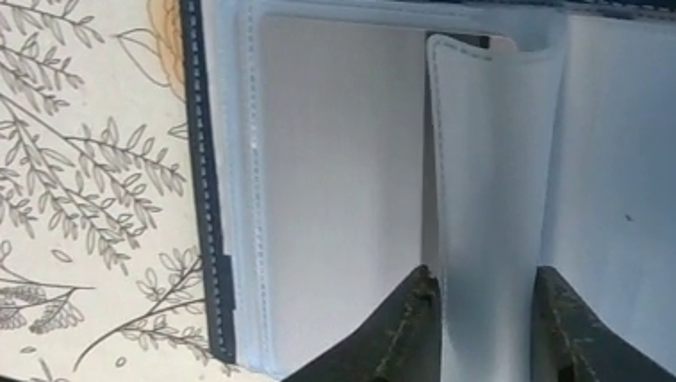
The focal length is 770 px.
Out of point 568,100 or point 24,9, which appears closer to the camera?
point 568,100

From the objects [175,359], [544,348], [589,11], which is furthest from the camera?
[175,359]

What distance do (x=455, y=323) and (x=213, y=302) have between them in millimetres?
77

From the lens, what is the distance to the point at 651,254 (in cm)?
14.0

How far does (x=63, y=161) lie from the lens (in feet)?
0.695

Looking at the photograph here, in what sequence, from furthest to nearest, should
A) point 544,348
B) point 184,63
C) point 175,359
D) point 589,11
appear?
point 175,359
point 184,63
point 589,11
point 544,348

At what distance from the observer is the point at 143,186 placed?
20.5cm

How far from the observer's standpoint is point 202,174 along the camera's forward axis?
0.627 ft

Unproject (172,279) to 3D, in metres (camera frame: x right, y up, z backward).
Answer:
(-0.042, -0.023, -0.213)

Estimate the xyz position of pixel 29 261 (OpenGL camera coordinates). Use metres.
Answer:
(-0.082, -0.019, -0.228)

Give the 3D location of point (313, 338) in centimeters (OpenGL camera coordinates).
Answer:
(-0.5, -3.5, -18.8)

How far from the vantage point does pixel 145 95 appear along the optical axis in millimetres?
196

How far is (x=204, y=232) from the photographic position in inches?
7.85

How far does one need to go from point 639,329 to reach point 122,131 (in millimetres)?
131

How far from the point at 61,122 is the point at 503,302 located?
123 mm

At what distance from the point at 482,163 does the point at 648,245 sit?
0.124ft

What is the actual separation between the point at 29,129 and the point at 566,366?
163 millimetres

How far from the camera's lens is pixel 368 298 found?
0.177 meters

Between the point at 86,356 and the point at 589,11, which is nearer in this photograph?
the point at 589,11

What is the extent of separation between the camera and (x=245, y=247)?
0.622 ft

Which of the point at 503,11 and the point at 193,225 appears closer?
the point at 503,11

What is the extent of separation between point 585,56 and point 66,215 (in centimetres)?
14.3

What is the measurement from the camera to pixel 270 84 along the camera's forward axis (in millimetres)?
169
